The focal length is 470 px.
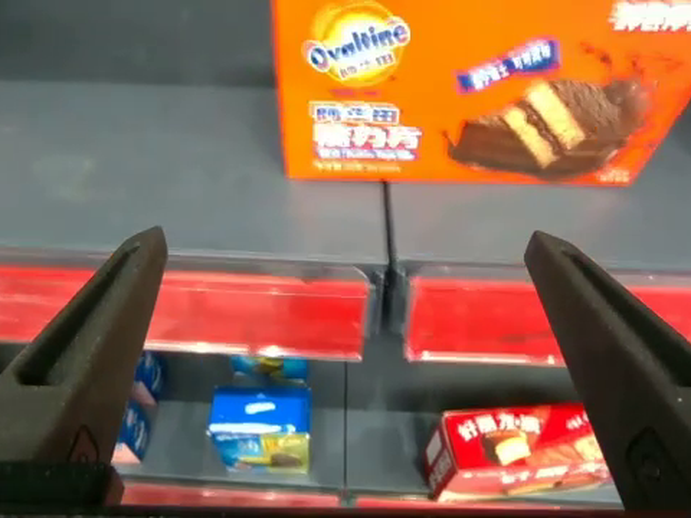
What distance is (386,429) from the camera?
2.060 feet

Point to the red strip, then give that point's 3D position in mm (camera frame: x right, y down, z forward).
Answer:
(218, 311), at (-63, 26, 228)

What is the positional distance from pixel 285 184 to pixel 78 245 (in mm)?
110

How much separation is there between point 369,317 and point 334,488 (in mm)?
434

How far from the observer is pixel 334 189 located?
259 millimetres

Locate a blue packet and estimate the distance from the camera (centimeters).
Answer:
(261, 423), 48.4 centimeters

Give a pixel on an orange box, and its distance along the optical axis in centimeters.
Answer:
(490,87), 22.3 centimeters

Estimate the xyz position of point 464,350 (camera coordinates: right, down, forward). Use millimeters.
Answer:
(60, 47, 245)

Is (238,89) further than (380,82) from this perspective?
Yes

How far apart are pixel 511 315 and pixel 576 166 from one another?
0.092 metres

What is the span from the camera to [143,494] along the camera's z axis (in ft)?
1.838

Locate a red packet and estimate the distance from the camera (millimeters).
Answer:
[513, 446], 508 millimeters

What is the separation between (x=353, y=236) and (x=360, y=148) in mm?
48

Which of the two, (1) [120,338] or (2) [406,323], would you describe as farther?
(2) [406,323]

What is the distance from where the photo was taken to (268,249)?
0.753ft

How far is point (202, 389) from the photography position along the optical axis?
626 mm

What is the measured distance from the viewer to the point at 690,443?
0.073 meters

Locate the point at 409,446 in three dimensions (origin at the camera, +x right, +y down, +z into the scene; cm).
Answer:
(8.2, 24.4, 61.7)

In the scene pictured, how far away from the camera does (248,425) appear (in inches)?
19.03

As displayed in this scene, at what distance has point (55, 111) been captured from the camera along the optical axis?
28.5 centimetres
